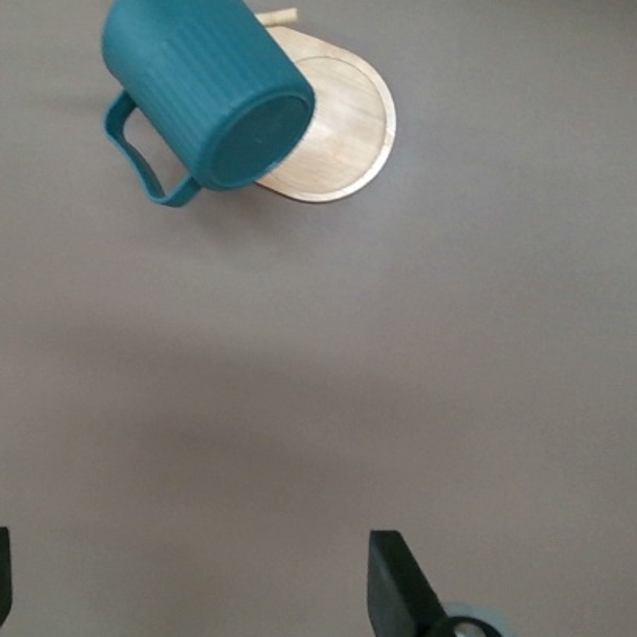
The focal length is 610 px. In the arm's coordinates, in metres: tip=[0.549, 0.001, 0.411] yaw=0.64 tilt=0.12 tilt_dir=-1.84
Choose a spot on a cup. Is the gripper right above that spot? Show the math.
Cup: pixel (191, 55)
Where the gripper would land: (260, 306)
Offset right in the image: about -0.020 m
Offset up in the image: about 0.164 m
Image right, in the arm's axes = (cos(yaw), sin(yaw)) = (cos(0.64), sin(0.64)) = (0.802, 0.597)
Image up, in the arm's axes = (-sin(yaw), cos(yaw)) = (-0.597, 0.802)
Move = offset right * image right + offset up * image up = -0.020 * (0.802, 0.597) + 0.164 * (-0.597, 0.802) = (-0.114, 0.120) m
Target = tip + move = (0.549, 0.001) + (-0.114, 0.120) = (0.435, 0.121) m
Length of the move = sqrt((-0.114)^2 + 0.120^2) = 0.166 m
Lined up (within 0.02 m)? 0.166 >= 0.02, so no
